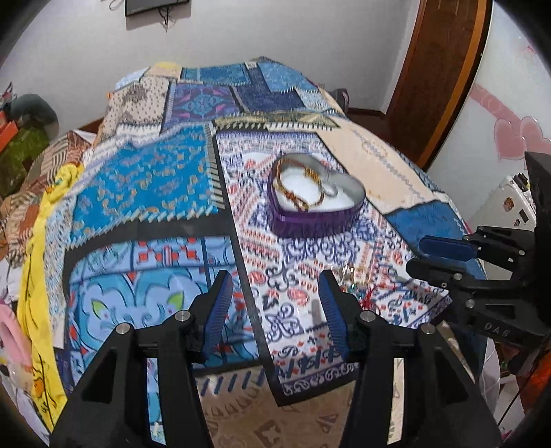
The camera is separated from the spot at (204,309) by 8.1 cm.
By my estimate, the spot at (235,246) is 19.2 cm from the camera.
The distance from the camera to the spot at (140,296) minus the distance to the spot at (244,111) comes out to -33.3 cm.
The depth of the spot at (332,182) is 22.0 cm.
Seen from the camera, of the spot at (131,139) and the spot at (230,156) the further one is the spot at (131,139).
